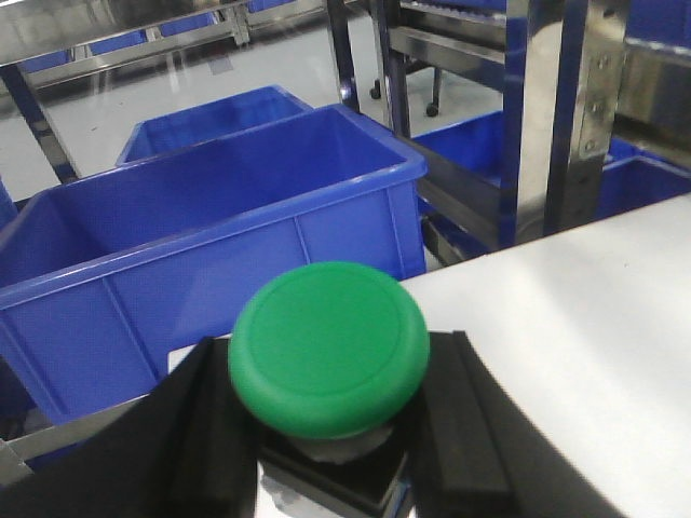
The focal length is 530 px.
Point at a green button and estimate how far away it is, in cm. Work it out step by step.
Position in the image: (329, 350)
Edges: (273, 430), (389, 276)
Apparent span = sqrt((389 - 273)^2 + (430 - 276)^2) = 193 px
True span ≈ 3.7 cm
Distance = focal length * true span / apparent span = 530 * 3.7 / 193 = 10.2 cm
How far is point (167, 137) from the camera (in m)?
1.19
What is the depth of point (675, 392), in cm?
41.9
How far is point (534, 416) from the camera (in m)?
0.42
